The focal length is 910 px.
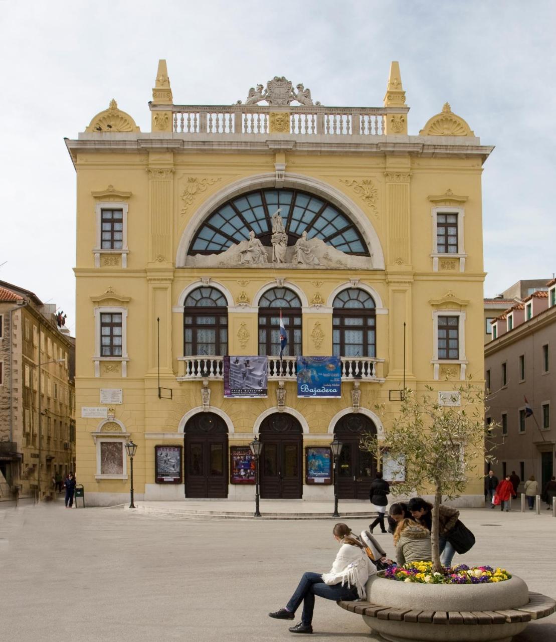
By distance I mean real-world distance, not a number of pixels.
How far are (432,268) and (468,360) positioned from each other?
427 cm

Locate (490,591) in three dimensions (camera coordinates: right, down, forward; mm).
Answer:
(2425, 3087, 10445)

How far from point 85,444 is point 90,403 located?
5.72 feet

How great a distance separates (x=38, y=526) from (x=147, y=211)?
52.6 feet

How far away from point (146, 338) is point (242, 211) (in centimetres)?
705

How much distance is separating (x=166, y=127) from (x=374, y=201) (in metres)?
9.58

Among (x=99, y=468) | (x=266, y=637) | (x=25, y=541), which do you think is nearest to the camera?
(x=266, y=637)

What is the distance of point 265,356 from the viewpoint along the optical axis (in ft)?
125

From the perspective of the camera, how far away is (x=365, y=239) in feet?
131

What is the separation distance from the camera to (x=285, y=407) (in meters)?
38.5

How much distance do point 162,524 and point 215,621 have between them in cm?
1664

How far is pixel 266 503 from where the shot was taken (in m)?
36.2

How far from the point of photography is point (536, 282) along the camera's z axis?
6712cm

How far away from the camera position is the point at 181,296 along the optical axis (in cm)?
3897

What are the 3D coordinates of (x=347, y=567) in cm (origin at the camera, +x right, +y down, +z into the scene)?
(88, 310, 1153)

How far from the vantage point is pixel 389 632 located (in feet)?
34.9

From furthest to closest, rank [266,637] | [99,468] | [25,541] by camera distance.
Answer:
[99,468] → [25,541] → [266,637]

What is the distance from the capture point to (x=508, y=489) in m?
35.7

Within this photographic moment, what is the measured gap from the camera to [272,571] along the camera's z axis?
17.0 meters

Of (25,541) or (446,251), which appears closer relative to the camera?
(25,541)

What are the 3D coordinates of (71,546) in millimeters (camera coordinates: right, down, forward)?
(-4874, 5331, 21609)

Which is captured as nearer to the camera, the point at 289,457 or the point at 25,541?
the point at 25,541

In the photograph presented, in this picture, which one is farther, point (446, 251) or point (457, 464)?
point (446, 251)
